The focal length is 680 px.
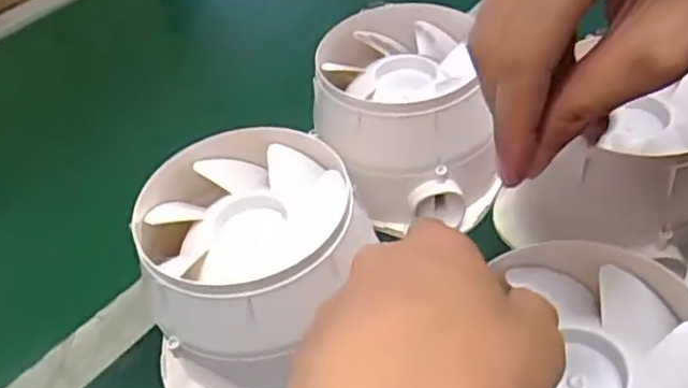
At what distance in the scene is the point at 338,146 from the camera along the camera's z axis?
0.434m

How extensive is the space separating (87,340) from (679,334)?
1.100 ft

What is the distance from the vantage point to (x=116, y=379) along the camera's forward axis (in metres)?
0.408

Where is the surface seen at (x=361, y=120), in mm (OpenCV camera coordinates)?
(11, -44, 414)

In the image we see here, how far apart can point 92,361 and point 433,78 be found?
273 millimetres

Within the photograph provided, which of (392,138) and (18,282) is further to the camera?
(18,282)

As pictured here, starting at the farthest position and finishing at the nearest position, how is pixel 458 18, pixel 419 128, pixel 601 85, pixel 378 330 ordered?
1. pixel 458 18
2. pixel 419 128
3. pixel 601 85
4. pixel 378 330

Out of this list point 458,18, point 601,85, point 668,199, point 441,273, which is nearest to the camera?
point 441,273

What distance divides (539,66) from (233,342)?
0.687ft

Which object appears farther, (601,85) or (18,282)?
(18,282)

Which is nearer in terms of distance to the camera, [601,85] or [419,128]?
[601,85]

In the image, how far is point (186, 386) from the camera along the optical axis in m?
0.391

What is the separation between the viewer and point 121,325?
433 millimetres

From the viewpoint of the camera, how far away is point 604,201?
360mm

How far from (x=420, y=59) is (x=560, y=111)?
244 millimetres

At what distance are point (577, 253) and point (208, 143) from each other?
0.212 metres

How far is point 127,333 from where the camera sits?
1.410ft

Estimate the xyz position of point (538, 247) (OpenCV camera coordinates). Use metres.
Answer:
(0.090, 0.025, 0.309)

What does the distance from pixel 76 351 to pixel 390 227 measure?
207 mm

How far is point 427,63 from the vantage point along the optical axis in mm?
462

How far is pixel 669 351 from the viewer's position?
27.4 centimetres

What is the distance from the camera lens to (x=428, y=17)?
47.6 centimetres

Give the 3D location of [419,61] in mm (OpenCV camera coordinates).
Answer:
(52, -90, 464)
